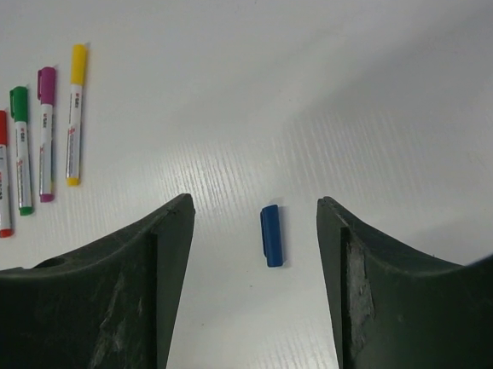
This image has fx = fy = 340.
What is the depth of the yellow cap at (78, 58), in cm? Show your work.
Real span ≈ 4.1 cm
Edges: (77, 83), (80, 44)
Span in pixels = sqrt((80 - 77)^2 + (83 - 44)^2) = 39 px
Distance = focal length * real span / span in pixels = 340 * 4.1 / 39 = 35.7 cm
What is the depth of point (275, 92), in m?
0.254
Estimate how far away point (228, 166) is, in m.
0.260
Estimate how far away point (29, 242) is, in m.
0.329
